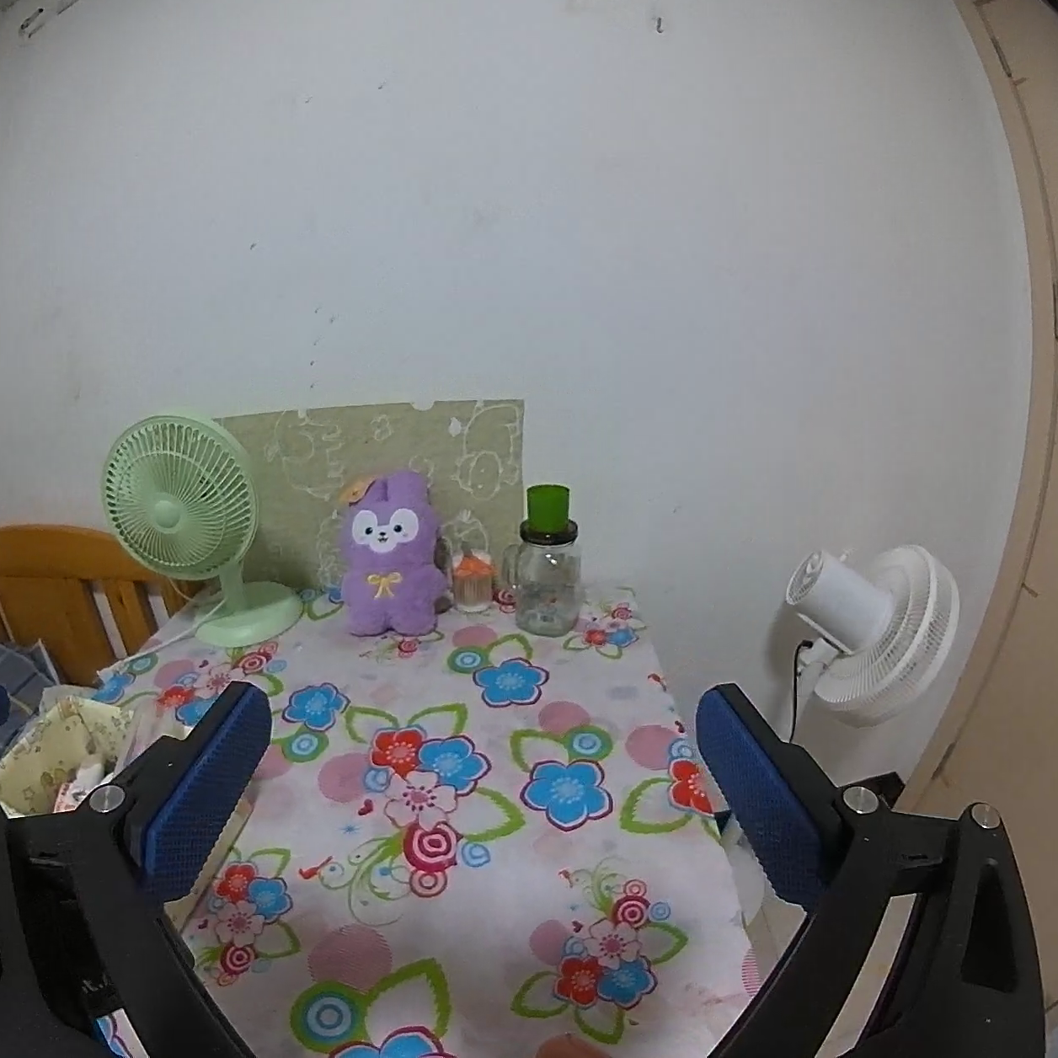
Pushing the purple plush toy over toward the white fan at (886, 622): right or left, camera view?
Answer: right
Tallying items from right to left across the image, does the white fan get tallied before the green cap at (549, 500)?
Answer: yes
